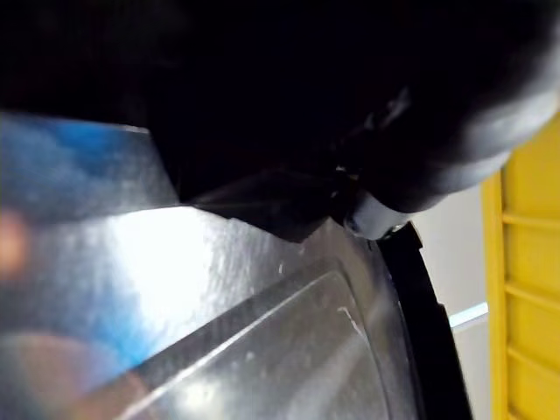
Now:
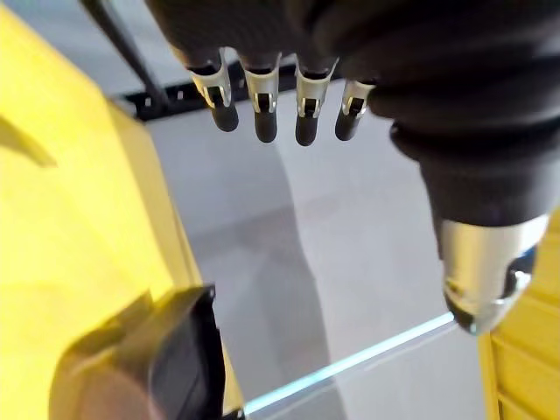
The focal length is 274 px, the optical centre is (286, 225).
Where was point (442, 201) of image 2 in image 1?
on the gripper
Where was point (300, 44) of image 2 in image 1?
on the gripper
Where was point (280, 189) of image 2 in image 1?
hidden
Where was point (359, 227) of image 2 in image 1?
hidden
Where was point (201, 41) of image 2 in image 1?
on the gripper
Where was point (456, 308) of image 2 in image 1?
on the gripper
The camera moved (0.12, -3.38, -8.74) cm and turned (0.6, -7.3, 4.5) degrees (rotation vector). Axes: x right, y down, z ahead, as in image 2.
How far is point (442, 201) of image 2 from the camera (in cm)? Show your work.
Match in image 1: it moves with the camera, so can't triangulate
Depth by eye ~ 6.6 cm
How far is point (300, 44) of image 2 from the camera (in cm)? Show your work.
Match in image 1: it moves with the camera, so can't triangulate
Depth by eye ~ 7.2 cm
